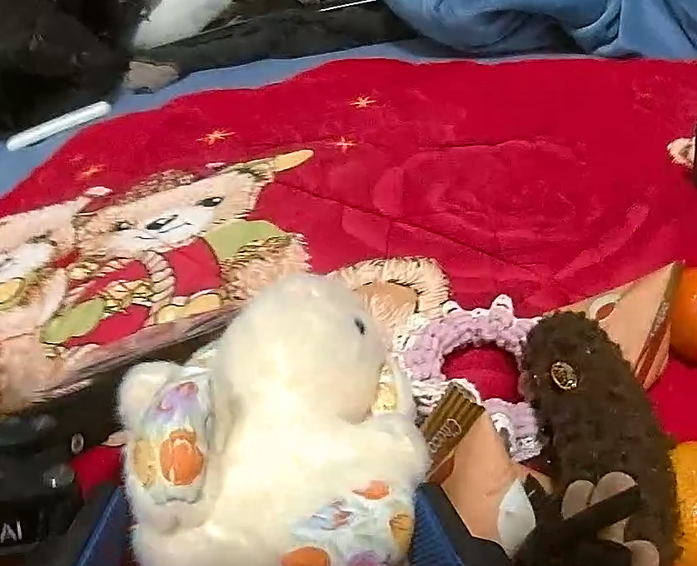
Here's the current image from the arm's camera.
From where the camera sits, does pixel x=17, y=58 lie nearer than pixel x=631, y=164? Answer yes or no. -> No
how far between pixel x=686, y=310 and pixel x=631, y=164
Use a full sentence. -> The vector from pixel x=686, y=310 to pixel x=631, y=164 has a length of 17.4 centimetres.
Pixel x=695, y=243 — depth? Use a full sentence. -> Measured from the camera, pixel x=695, y=243 is 22.7 centimetres away.
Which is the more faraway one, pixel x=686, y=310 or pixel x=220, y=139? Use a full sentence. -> As for pixel x=686, y=310 and pixel x=220, y=139, the farther away is pixel x=220, y=139.
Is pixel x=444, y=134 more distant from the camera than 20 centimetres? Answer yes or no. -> Yes
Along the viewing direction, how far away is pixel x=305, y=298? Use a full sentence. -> Measured from the camera, pixel x=305, y=298 is 11.7 centimetres away.
